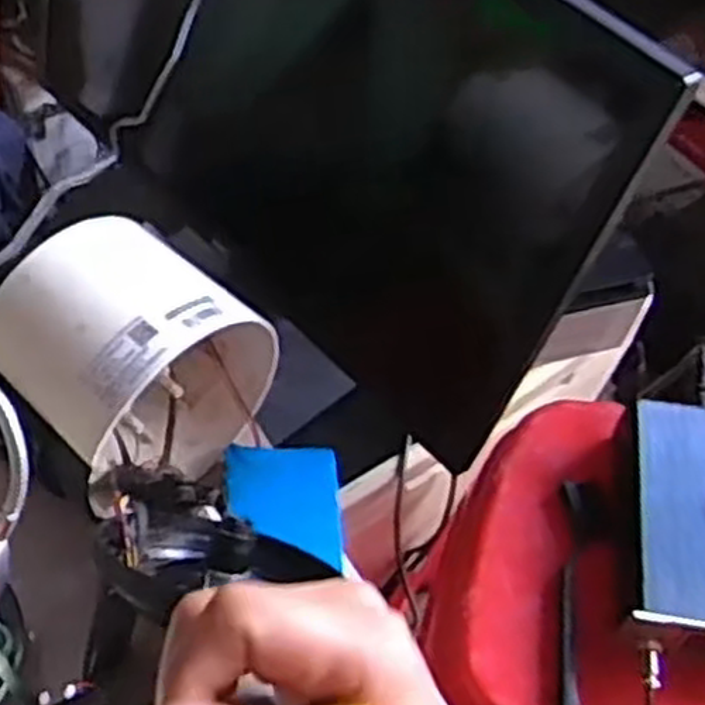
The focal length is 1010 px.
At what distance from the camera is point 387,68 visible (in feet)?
4.135

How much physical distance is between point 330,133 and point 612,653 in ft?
2.834

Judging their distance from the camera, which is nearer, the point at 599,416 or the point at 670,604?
the point at 670,604

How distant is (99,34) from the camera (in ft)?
3.589

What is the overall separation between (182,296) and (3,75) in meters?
0.705

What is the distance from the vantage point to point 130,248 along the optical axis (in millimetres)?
539

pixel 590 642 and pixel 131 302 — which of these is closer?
pixel 131 302

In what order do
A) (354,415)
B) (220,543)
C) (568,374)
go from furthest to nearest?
(568,374) → (354,415) → (220,543)

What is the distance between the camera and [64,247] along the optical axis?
512 millimetres

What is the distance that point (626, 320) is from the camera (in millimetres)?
880

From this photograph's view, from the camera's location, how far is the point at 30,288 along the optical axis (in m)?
0.508

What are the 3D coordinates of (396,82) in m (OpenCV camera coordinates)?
(0.051, -0.325, 1.268)

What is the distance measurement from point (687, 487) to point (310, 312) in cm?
36.8

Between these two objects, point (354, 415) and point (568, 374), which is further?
point (568, 374)

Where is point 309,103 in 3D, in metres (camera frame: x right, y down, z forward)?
(-0.057, -0.314, 1.314)

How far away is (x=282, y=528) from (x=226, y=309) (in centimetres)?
13.2

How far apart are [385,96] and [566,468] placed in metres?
0.717

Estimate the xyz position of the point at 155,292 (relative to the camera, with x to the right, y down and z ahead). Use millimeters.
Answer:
(-101, -30, 513)

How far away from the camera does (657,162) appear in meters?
1.394

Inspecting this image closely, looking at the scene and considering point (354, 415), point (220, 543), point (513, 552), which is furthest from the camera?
point (354, 415)

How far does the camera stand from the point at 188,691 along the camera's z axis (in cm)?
26.1

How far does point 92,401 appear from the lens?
1.592 feet

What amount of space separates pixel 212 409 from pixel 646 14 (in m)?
1.415
